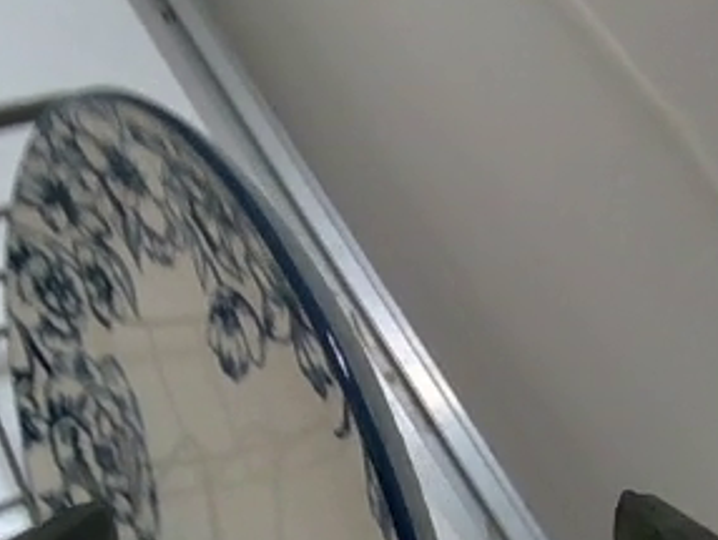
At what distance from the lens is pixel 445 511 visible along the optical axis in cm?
38.4

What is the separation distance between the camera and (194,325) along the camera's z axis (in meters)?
0.234

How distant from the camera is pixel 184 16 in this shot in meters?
0.482

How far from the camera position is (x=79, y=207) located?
0.260 meters

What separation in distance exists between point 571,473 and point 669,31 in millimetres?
181

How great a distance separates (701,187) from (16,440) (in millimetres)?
246

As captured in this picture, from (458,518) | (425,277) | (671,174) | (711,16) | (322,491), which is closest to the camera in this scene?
(322,491)

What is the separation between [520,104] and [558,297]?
0.235ft

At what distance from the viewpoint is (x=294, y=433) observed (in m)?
0.202

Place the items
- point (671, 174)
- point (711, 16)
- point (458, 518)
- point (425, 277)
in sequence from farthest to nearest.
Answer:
point (425, 277) > point (458, 518) > point (671, 174) > point (711, 16)

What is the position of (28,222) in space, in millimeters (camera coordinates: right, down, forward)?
(-90, -12, 279)

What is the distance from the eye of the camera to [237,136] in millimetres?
452

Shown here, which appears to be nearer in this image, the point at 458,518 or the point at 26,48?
the point at 458,518

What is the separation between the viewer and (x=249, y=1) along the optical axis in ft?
1.608

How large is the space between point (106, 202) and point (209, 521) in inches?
3.27

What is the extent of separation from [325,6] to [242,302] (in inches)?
10.23

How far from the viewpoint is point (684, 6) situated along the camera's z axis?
0.936ft

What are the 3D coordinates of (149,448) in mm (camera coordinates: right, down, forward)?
(-57, 49, 268)

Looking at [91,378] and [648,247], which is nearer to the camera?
[91,378]

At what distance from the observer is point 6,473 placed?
1.133ft

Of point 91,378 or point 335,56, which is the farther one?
point 335,56

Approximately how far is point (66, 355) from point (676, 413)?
7.96 inches

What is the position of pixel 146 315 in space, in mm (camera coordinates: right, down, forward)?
(-54, 12, 256)
